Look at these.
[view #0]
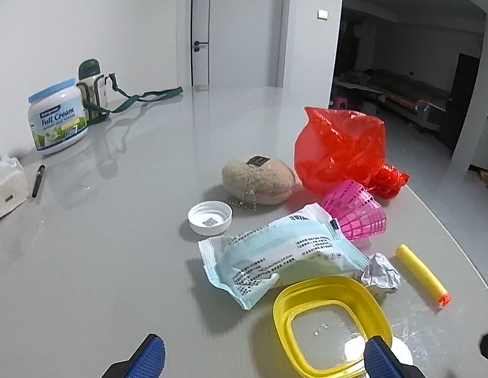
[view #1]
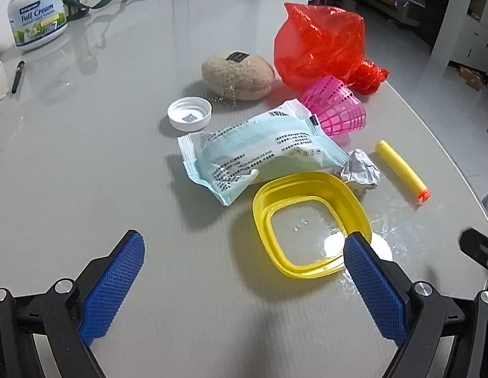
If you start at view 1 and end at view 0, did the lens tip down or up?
up
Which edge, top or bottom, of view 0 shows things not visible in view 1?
top
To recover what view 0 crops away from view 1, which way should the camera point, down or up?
down
